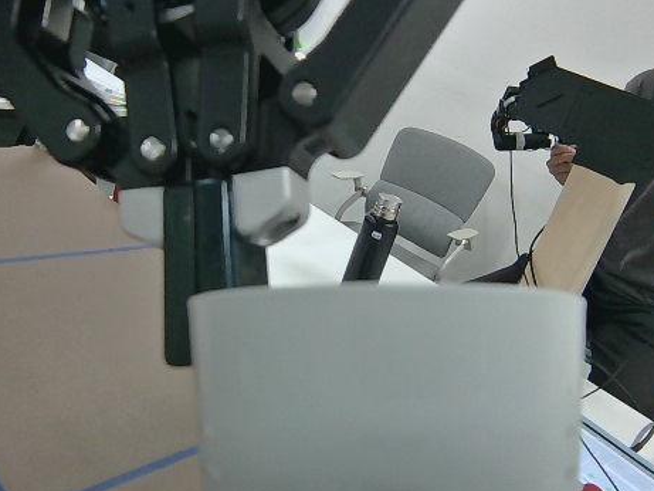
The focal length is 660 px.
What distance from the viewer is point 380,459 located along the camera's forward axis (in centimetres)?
10.5

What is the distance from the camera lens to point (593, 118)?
119.8 centimetres

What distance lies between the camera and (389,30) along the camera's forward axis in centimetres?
12.7

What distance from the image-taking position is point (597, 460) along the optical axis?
1021mm

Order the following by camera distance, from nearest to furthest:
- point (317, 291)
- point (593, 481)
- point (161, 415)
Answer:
1. point (317, 291)
2. point (161, 415)
3. point (593, 481)

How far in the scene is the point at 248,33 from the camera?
132mm

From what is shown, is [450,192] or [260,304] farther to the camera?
[450,192]

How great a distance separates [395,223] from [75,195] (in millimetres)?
583

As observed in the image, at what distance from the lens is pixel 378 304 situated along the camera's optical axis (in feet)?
0.338

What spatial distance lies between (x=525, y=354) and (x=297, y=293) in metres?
0.039

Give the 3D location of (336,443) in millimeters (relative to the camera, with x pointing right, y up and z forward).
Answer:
(2, -31, 105)

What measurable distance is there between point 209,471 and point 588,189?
1.219m

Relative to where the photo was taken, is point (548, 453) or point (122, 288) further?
point (122, 288)

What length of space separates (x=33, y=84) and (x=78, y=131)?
18 millimetres

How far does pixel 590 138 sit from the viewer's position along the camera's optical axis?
120.8 centimetres

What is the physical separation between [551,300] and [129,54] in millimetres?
101

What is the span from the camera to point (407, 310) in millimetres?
103

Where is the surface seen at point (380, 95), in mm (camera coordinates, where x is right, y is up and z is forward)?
(11, 31, 137)

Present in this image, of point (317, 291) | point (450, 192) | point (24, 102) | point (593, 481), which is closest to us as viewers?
point (317, 291)

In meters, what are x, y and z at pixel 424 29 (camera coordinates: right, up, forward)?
(0.021, 0.046, 0.138)

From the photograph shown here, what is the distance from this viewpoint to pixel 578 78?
3.951 ft

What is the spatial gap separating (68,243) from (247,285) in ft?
2.980

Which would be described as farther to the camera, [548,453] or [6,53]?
[6,53]
